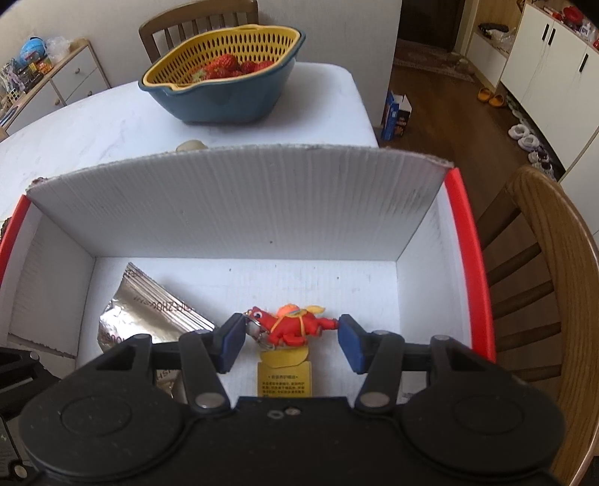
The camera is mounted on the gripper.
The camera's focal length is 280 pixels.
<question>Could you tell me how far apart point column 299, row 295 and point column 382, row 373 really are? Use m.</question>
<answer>About 0.124 m.</answer>
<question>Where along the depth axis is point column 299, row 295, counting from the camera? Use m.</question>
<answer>I'd estimate 0.190 m.</answer>
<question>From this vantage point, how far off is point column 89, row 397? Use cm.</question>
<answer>Close to 4.8 cm.</answer>
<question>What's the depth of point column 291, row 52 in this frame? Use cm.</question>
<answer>Close to 21.5 cm.</answer>
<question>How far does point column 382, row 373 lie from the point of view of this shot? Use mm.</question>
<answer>Around 68 mm.</answer>
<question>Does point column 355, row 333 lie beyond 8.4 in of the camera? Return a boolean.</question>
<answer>false</answer>
